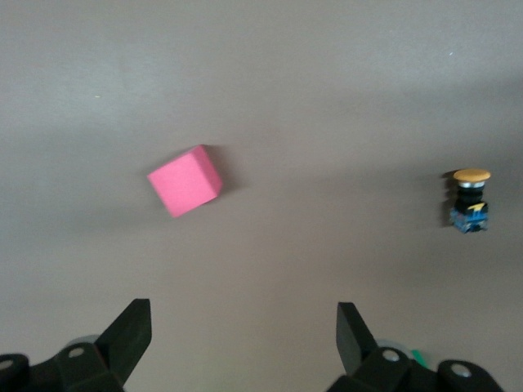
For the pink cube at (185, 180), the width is 7.8 centimetres.
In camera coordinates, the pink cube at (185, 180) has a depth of 36.3 centimetres.
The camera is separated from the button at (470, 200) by 40.0 centimetres.
